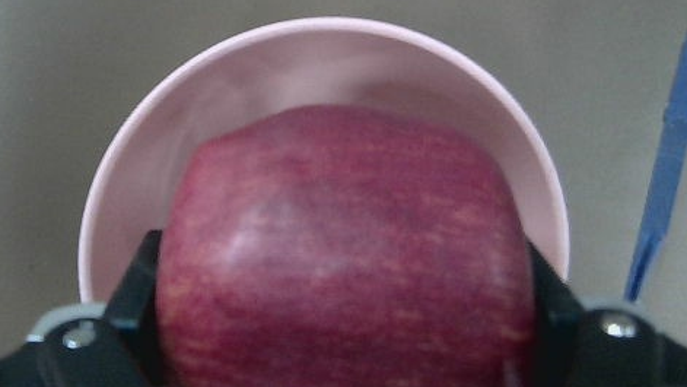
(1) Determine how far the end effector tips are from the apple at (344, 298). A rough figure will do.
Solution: about 5 centimetres
